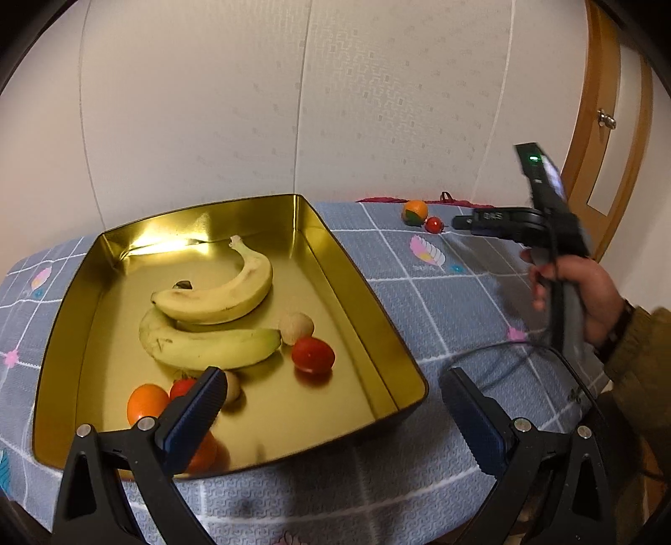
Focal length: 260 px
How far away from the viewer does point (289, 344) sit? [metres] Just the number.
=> 0.199
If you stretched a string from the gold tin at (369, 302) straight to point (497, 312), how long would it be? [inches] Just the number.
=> 7.4
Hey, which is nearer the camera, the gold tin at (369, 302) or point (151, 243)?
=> gold tin at (369, 302)
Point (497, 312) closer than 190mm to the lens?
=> Nope.
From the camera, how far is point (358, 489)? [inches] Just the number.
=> 5.1
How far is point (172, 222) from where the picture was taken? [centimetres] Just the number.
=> 26.6
